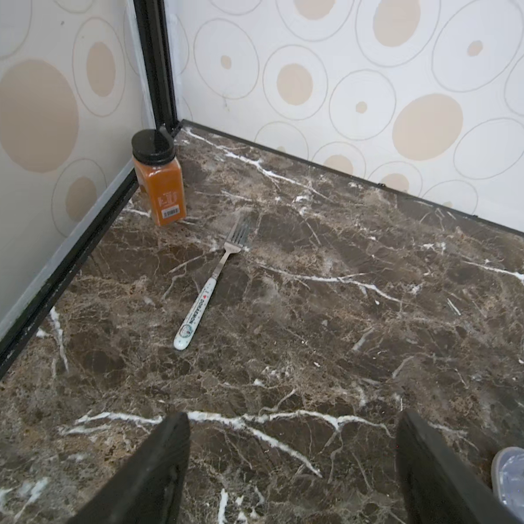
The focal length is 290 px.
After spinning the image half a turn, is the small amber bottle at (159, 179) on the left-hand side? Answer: No.
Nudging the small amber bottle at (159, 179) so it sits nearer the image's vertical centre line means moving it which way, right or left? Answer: Right.
